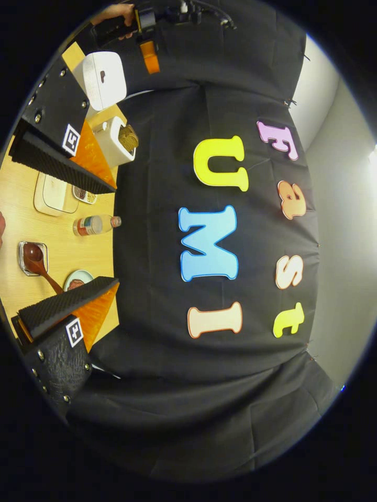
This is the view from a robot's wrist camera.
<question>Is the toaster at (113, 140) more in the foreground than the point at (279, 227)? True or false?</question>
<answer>True</answer>
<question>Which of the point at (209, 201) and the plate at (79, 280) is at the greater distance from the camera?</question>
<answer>The point at (209, 201)</answer>
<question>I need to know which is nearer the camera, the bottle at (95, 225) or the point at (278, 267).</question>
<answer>The bottle at (95, 225)</answer>
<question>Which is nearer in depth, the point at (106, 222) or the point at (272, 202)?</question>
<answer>The point at (106, 222)</answer>
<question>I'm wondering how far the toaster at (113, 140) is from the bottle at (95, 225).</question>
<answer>12.0 in</answer>
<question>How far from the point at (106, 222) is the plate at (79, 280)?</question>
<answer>9.7 in</answer>
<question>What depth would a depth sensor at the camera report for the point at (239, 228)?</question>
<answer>31.4 in</answer>
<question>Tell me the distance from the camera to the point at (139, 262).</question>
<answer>31.8 in</answer>
